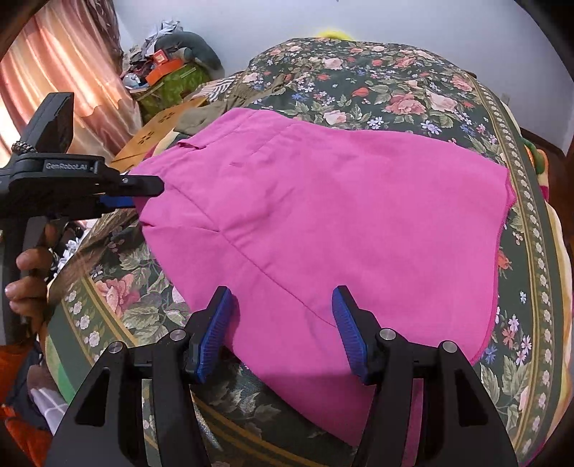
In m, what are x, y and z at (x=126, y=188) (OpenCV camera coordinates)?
(-0.115, -0.037, 0.132)

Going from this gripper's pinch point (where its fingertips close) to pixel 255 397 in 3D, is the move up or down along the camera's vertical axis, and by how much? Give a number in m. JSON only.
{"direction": "down", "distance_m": 0.032}

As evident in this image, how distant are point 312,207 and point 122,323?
146 millimetres

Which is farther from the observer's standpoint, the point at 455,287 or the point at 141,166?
the point at 141,166

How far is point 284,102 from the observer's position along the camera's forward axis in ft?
0.94

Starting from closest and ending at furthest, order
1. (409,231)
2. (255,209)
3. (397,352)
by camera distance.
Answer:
1. (397,352)
2. (409,231)
3. (255,209)

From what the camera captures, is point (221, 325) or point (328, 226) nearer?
point (221, 325)

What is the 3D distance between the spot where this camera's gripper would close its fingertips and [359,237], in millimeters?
61

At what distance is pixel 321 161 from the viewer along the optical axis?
179 millimetres

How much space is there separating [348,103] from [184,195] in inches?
10.21

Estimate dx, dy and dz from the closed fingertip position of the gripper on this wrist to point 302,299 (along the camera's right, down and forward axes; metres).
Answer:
(0.010, -0.004, -0.014)

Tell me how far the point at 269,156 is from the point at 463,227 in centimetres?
17.0

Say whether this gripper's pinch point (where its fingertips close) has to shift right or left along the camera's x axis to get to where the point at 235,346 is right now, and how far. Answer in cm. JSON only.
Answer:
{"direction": "left", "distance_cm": 2.3}

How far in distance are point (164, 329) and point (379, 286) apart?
0.12 meters

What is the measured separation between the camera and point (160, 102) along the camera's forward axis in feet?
3.94

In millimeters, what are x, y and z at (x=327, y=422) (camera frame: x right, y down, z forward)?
(20, 78, 68)

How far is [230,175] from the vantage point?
0.577ft

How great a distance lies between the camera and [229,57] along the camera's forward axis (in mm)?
1202

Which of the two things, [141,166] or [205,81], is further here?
[205,81]

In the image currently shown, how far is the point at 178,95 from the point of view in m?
1.16

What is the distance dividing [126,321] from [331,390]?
117 millimetres

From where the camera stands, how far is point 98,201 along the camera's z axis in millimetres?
142

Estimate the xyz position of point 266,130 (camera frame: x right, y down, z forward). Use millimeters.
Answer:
(-15, -113, 212)

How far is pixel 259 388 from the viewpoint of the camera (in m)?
0.08

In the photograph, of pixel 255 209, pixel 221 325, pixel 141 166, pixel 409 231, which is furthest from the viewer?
pixel 141 166

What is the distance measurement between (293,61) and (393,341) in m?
0.69

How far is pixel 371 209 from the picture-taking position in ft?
0.47
